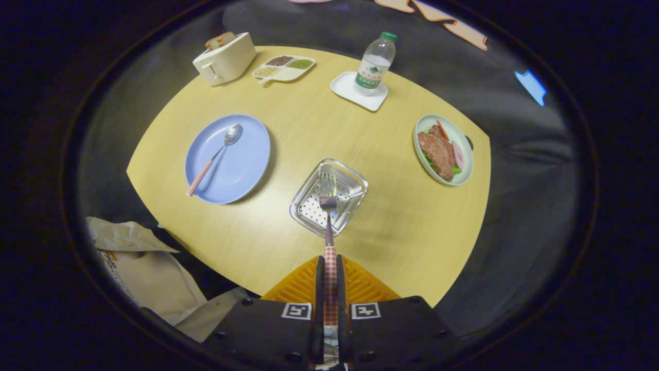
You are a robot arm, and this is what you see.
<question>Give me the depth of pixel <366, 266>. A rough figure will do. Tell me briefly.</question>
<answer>Roughly 31 cm.</answer>
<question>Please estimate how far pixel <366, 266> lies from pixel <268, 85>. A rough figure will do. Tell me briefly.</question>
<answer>Looks like 57 cm.</answer>
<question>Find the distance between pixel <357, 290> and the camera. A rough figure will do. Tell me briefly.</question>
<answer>Roughly 9 cm.</answer>
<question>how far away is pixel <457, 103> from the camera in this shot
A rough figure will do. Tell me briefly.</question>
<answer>Roughly 37 cm from the viewpoint.</answer>
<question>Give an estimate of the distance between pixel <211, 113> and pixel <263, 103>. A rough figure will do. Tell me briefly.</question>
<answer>roughly 16 cm</answer>
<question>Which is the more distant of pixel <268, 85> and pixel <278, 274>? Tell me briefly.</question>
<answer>I think pixel <268, 85>.</answer>
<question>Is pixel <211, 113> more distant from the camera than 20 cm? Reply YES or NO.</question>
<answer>YES</answer>
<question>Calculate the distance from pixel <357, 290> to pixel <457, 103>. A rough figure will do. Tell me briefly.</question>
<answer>Roughly 64 cm in a straight line.</answer>
